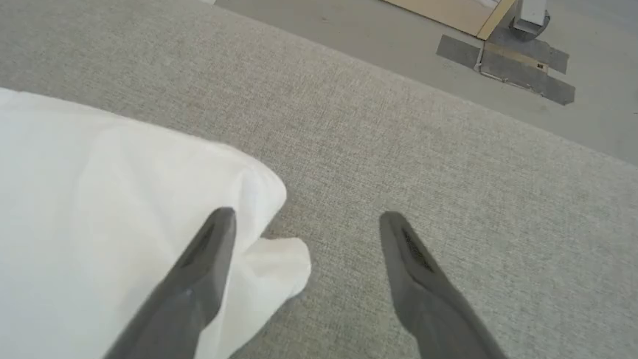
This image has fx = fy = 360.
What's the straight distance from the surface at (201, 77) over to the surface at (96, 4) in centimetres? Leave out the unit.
7.7
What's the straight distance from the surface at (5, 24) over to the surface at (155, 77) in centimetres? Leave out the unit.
8.3
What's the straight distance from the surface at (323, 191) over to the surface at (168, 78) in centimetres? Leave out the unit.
9.0
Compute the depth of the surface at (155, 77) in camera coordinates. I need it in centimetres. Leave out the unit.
16.5
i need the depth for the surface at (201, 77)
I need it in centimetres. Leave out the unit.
17.1
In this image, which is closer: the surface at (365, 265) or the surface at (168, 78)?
surface at (365, 265)
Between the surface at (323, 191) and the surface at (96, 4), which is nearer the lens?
surface at (323, 191)
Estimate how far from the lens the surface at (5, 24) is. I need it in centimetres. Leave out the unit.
16.5
